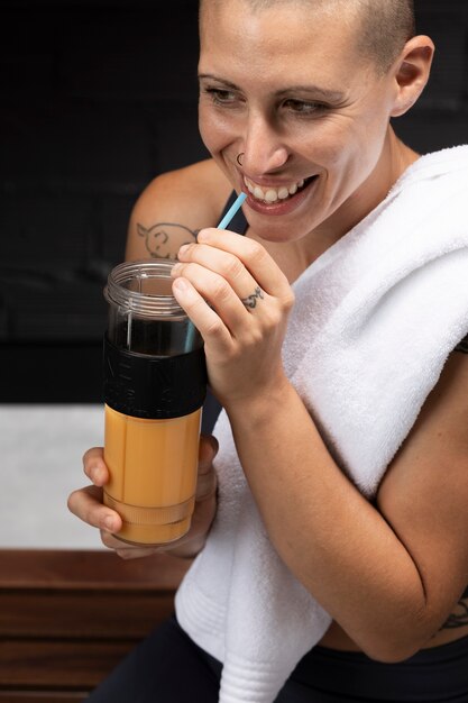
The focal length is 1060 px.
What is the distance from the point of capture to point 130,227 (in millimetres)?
1385

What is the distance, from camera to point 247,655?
1.14 metres

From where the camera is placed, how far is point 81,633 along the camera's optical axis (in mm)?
1589

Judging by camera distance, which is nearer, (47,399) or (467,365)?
(467,365)

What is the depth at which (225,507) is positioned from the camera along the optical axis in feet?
3.86

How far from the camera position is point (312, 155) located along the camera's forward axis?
0.94 metres

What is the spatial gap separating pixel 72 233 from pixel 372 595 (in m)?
1.48

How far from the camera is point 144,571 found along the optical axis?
1594 millimetres

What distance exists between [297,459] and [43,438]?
5.12 ft

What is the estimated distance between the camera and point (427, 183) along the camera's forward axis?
105 cm

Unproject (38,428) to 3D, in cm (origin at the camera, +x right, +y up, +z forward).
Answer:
(-46, -18, 247)

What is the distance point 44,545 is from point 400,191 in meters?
1.38

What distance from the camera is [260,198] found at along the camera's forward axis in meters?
0.99

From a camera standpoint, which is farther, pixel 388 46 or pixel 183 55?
pixel 183 55

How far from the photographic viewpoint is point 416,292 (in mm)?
975

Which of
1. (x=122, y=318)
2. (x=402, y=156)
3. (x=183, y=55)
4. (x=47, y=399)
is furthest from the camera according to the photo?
(x=47, y=399)

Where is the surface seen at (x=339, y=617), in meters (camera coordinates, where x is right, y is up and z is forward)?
(0.10, -0.26, 1.02)

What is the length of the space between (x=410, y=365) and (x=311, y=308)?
159 millimetres

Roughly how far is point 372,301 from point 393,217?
4.1 inches

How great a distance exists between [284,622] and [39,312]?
139 centimetres

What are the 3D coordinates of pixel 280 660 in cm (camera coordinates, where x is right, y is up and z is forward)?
(5, -34, 115)

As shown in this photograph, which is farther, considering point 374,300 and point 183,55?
point 183,55

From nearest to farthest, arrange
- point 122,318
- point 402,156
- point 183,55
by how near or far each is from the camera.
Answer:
point 122,318 < point 402,156 < point 183,55
